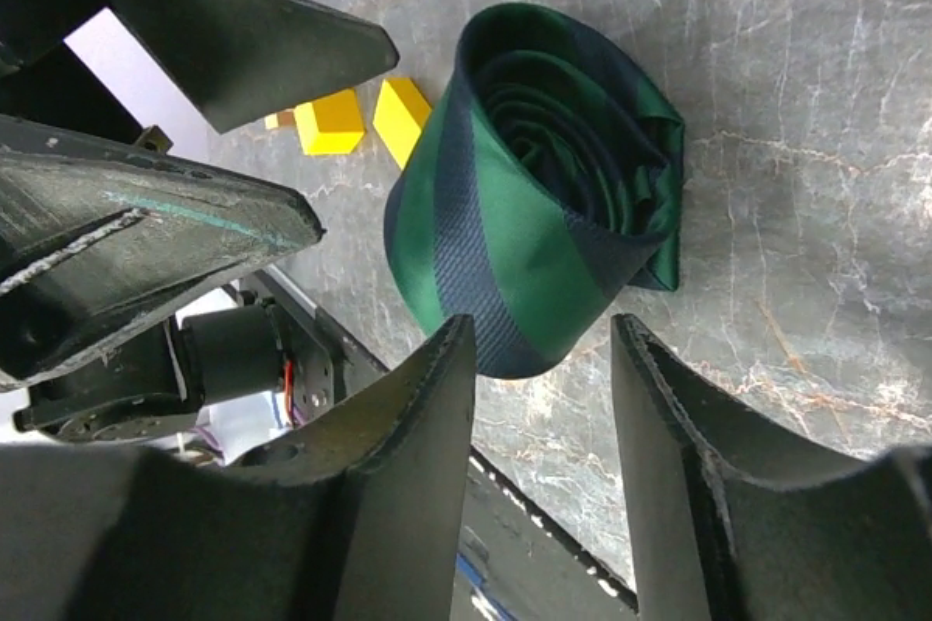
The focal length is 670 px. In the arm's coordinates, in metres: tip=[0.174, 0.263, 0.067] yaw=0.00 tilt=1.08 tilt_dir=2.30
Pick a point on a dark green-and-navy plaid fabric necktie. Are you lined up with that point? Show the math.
Dark green-and-navy plaid fabric necktie: pixel (532, 213)
Where the gripper would land, going straight down: (710, 288)
Gap right in the picture ~ -0.006 m
Gap up in the picture ~ 0.024 m
Picture right, in the arm's axes = (cos(yaw), sin(yaw)) = (cos(0.00), sin(0.00)) = (1.000, 0.000)
Picture up, in the arm's axes = (-sin(yaw), cos(yaw)) = (0.000, 1.000)
Move = gap right * picture right + gap up * picture up = -0.006 * (1.000, 0.000) + 0.024 * (0.000, 1.000) = (-0.006, 0.024) m
Goal = tip + move = (0.174, 0.263) + (-0.006, 0.024) = (0.168, 0.287) m
Length of the move = sqrt((-0.006)**2 + 0.024**2) = 0.025 m
Lined up (within 0.02 m)? 0.025 >= 0.02, so no
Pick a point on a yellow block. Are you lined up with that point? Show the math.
Yellow block: pixel (404, 107)
Where the gripper would land, going straight down: (710, 288)
Gap right in the picture ~ -0.151 m
Gap up in the picture ~ 0.053 m
Picture right, in the arm's axes = (cos(yaw), sin(yaw)) = (cos(0.00), sin(0.00)) = (1.000, 0.000)
Picture up, in the arm's axes = (-sin(yaw), cos(yaw)) = (0.000, 1.000)
Move = gap right * picture right + gap up * picture up = -0.151 * (1.000, 0.000) + 0.053 * (0.000, 1.000) = (-0.151, 0.053) m
Goal = tip + move = (0.174, 0.263) + (-0.151, 0.053) = (0.023, 0.316) m
Length of the move = sqrt((-0.151)**2 + 0.053**2) = 0.160 m
Lined up (within 0.02 m)? 0.160 >= 0.02, so no
